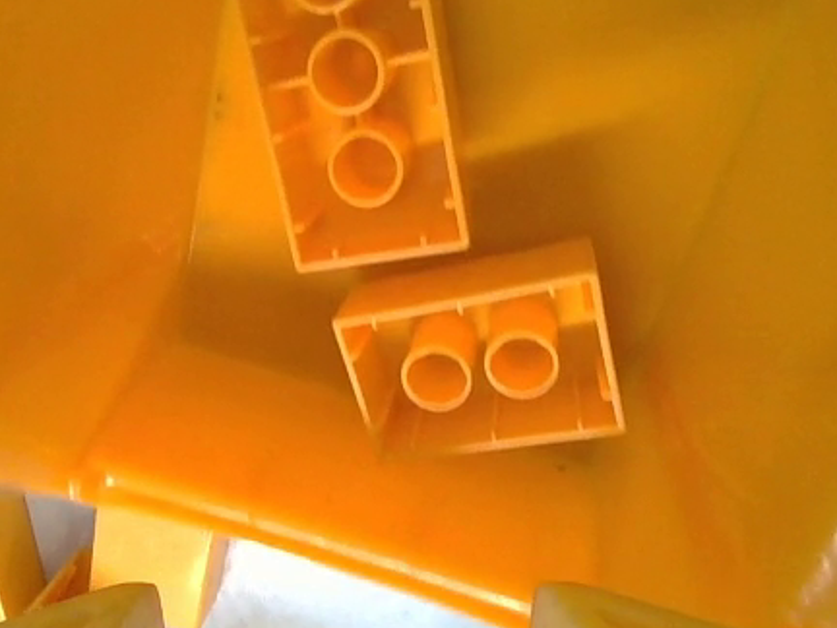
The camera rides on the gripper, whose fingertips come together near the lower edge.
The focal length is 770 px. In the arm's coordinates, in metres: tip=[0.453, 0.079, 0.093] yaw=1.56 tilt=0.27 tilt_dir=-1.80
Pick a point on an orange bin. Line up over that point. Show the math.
Orange bin: pixel (12, 150)
Going straight down, the gripper lands at: (420, 410)
Error right in the image ≈ -0.051 m
Error up in the image ≈ 0.052 m
Image right, in the arm's axes = (cos(yaw), sin(yaw)) = (cos(1.56), sin(1.56)) = (0.011, 1.000)
Image up, in the arm's axes = (-sin(yaw), cos(yaw)) = (-1.000, 0.011)
Move = error right × image right + error up × image up = -0.051 × (0.011, 1.000) + 0.052 × (-1.000, 0.011) = (-0.053, -0.050) m
New position = tip + move = (0.453, 0.079) + (-0.053, -0.050) = (0.400, 0.029) m
Distance to move = √((-0.053)² + (-0.050)²) = 0.073 m
Lined up to begin with (within 0.02 m)? 0.073 ≥ 0.02, so no
